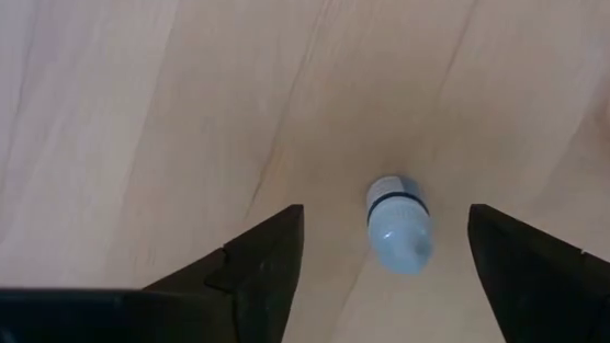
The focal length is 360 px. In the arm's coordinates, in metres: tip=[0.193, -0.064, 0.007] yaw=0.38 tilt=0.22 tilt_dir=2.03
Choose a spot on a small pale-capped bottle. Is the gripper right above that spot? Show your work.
Small pale-capped bottle: at (398, 223)
Going straight down, the gripper lands at: (376, 220)
Offset right in the picture ≈ 0.005 m
Offset up in the picture ≈ 0.002 m
Picture right, in the arm's axes = (cos(yaw), sin(yaw)) = (cos(0.38), sin(0.38)) = (0.929, 0.371)
Picture up, in the arm's axes = (-sin(yaw), cos(yaw)) = (-0.371, 0.929)
Move = offset right · picture right + offset up · picture up = 0.005 · (0.929, 0.371) + 0.002 · (-0.371, 0.929) = (0.004, 0.004) m
Target = tip + move = (0.193, -0.064) + (0.004, 0.004) = (0.197, -0.060) m
Length of the move = √(0.004² + 0.004²) = 0.006 m
Lined up (within 0.02 m)? 0.006 < 0.02, so yes
